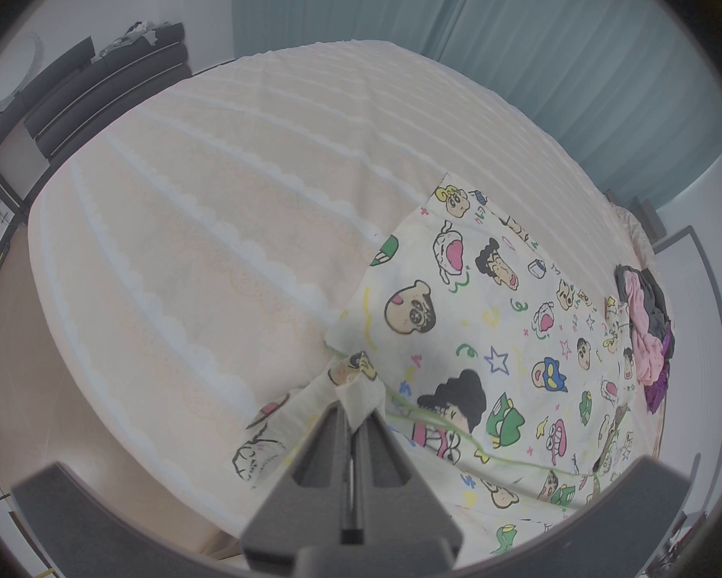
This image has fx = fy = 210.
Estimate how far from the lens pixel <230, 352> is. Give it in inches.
4.5
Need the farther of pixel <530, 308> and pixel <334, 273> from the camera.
pixel <530, 308>
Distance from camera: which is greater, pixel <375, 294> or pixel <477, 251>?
pixel <477, 251>
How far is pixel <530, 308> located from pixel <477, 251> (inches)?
3.4
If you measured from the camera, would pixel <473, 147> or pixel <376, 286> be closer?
pixel <376, 286>
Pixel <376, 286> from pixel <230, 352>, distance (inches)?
4.2
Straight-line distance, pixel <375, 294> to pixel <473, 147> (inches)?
13.3
